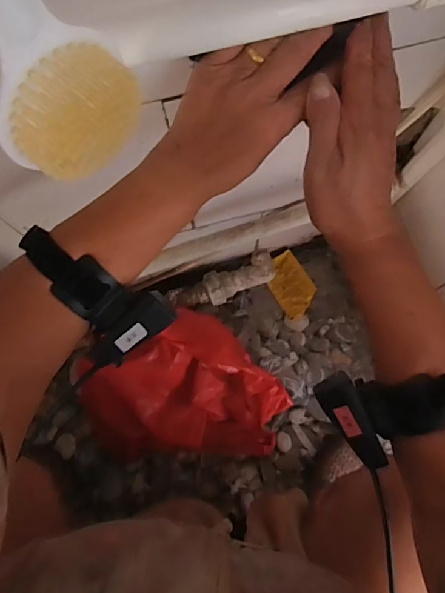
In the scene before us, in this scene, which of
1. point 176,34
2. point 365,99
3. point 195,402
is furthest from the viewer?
point 195,402

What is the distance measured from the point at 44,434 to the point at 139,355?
0.242 metres

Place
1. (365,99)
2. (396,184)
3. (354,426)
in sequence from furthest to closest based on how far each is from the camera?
1. (396,184)
2. (354,426)
3. (365,99)

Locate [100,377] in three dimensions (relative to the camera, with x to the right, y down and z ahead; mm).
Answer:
(-214, 141, 810)

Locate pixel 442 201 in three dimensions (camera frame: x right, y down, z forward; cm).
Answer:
(27.0, -11.7, 54.0)

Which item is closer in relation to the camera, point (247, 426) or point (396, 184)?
point (396, 184)

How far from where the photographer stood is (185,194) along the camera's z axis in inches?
13.19

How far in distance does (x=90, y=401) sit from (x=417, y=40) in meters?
0.737

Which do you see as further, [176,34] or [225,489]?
[225,489]

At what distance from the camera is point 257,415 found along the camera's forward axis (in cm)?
82.4

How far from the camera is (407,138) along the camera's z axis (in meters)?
0.552

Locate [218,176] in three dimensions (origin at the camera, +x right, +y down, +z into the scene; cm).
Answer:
(-0.3, -9.0, 33.2)

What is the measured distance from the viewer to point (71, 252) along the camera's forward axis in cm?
31.7

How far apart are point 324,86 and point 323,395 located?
22.0 centimetres

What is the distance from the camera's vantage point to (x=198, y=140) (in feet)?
1.045

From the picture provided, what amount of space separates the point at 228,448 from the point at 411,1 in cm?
75.6

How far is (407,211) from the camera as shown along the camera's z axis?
621 mm

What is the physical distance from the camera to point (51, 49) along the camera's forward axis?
178 mm

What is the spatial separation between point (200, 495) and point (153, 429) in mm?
153

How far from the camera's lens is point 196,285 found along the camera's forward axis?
865 mm

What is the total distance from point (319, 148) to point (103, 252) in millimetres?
165

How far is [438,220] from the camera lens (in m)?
0.561

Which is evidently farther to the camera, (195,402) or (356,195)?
(195,402)
